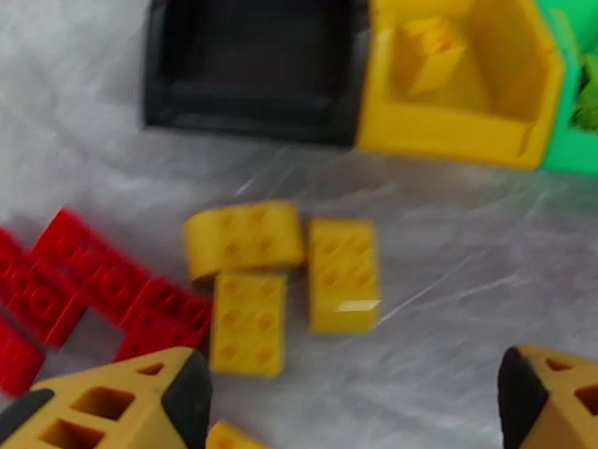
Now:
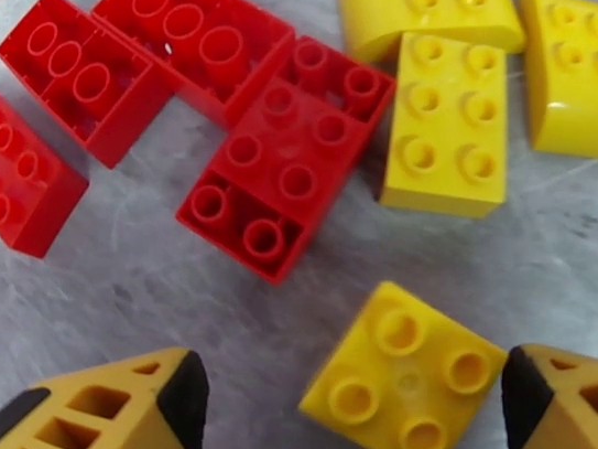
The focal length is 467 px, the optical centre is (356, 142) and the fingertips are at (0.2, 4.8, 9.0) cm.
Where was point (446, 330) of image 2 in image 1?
[249, 447]
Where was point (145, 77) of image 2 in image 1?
[72, 302]
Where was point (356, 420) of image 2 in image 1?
out of view
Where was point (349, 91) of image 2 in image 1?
[186, 314]
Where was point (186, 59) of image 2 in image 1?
[94, 290]
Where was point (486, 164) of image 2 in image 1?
[267, 353]
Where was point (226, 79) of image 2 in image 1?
[118, 305]
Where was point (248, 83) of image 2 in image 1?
[130, 311]
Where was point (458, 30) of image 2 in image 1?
[254, 266]
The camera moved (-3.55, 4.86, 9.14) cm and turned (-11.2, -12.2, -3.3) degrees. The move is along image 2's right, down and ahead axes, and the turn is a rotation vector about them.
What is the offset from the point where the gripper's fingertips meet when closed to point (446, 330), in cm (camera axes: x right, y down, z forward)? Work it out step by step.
Same point in image 1: (249, 447)
Lens distortion: too large to triangulate
Estimated depth ≈ 8.6 cm
Right of the camera ≈ 1.8 cm
Down from the camera ≈ 3.7 cm
From the fingertips = (right, down, depth) - fingertips = (1.8, 3.7, 8.6) - (0.2, 4.8, 9.0) = (1.6, -1.1, -0.4) cm
Is that point where the fingertips would close? maybe
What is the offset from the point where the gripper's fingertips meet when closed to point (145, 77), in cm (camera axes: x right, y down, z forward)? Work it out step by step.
Same point in image 1: (72, 302)
Lens distortion: too large to triangulate
Estimated depth ≈ 12.0 cm
Right of the camera ≈ -5.9 cm
Down from the camera ≈ -1.8 cm
From the fingertips = (right, down, depth) - fingertips = (-5.9, -1.8, 12.0) - (0.2, 4.8, 9.0) = (-6.1, -6.6, 3.0) cm
Is that point where the fingertips would close? no
